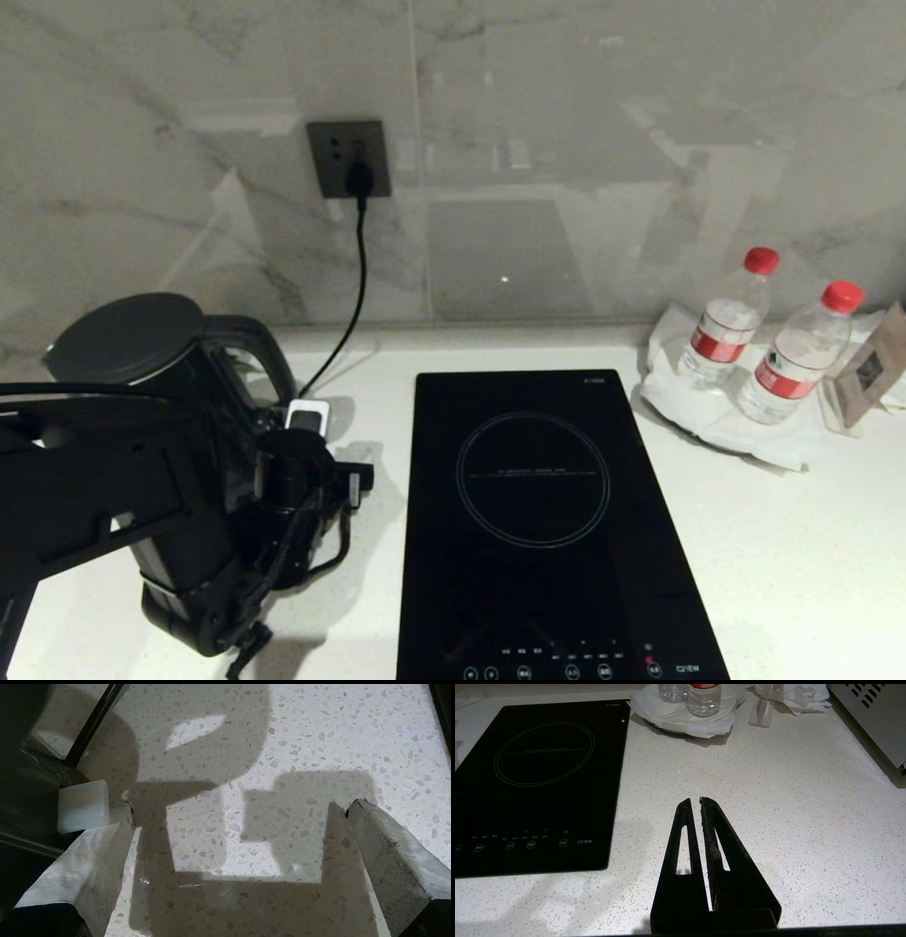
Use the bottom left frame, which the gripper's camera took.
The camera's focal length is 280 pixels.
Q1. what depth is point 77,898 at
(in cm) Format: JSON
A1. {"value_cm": 7.5}

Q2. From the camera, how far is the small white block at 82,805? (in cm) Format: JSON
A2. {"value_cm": 9.7}

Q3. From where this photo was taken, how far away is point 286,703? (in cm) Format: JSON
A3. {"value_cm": 15.6}

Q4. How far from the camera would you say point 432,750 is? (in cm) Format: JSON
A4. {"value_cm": 14.1}

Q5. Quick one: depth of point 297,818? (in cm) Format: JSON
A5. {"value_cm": 13.6}

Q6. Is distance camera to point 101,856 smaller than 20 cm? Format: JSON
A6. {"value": true}

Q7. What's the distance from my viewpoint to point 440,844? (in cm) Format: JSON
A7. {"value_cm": 12.6}

